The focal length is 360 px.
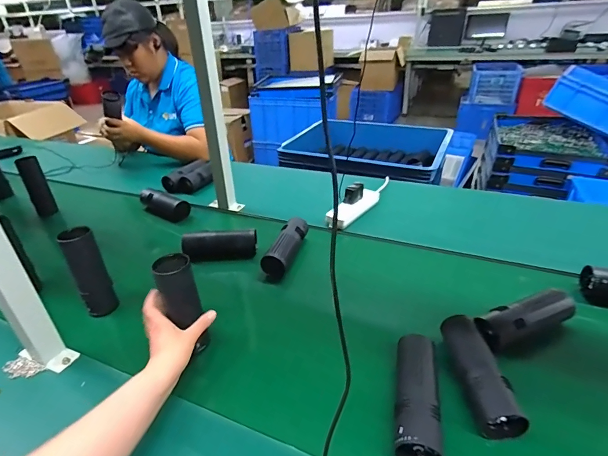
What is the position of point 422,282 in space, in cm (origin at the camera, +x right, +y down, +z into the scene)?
(26.6, 12.2, 82.3)

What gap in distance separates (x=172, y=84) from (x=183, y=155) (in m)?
0.263

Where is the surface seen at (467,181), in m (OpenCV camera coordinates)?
(1.024, -0.292, 2.315)

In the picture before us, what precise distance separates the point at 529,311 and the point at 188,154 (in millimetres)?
1161

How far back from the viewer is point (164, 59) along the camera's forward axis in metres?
1.312

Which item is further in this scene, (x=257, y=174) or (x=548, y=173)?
(x=548, y=173)

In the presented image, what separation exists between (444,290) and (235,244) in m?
0.473

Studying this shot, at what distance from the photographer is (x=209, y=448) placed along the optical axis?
1.432 ft

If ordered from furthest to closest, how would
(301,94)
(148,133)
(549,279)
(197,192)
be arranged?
(301,94) → (148,133) → (197,192) → (549,279)

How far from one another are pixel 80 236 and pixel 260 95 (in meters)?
2.377

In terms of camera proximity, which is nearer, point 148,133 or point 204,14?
point 204,14

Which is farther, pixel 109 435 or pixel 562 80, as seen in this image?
pixel 562 80

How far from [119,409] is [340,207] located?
0.648 metres

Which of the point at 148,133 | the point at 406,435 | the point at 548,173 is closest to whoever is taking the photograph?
the point at 406,435

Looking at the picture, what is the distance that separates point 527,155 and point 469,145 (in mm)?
740

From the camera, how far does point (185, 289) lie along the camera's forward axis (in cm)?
51.9

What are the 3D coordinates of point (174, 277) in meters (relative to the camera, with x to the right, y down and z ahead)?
(-0.182, 0.070, 0.493)

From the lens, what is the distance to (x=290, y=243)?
2.525 ft

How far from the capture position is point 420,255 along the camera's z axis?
832 millimetres

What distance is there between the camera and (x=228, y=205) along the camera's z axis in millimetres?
980

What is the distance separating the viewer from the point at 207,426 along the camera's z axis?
0.450m

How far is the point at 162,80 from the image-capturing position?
1337 millimetres

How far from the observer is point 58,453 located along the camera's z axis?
32.8 centimetres
